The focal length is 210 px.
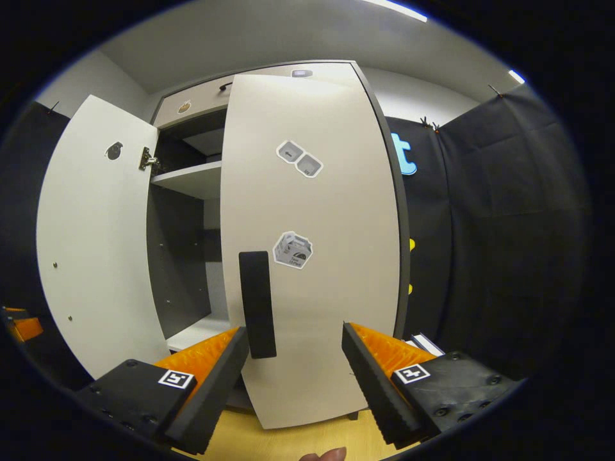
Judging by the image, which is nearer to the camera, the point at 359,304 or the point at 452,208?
the point at 359,304

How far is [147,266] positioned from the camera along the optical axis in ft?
1.011

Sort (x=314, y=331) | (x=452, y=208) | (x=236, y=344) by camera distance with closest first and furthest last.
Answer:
(x=236, y=344)
(x=314, y=331)
(x=452, y=208)

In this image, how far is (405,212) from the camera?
305 mm

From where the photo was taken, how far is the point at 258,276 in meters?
0.275

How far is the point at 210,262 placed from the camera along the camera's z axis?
23.90 inches

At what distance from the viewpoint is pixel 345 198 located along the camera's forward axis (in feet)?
0.981

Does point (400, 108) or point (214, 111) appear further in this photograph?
point (400, 108)

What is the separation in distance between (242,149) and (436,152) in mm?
1150

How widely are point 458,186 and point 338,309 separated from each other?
1034mm

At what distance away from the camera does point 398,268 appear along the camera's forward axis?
29.4cm

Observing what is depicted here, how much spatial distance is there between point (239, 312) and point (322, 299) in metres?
0.126

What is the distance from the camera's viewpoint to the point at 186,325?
1.397 feet

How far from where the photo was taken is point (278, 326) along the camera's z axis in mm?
278

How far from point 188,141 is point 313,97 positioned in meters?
0.369

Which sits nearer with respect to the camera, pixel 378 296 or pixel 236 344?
pixel 236 344

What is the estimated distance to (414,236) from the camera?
91.5 cm

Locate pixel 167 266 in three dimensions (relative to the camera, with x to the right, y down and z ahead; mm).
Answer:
(-324, 95, 389)

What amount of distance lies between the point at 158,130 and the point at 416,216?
42.46 inches

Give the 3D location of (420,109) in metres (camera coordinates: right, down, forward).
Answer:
(0.792, -0.923, 1.001)

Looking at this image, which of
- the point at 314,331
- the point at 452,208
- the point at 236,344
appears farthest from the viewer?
the point at 452,208

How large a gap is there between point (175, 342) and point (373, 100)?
0.736 meters

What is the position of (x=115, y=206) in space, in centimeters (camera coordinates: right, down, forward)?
(-31.9, -5.0, 22.8)
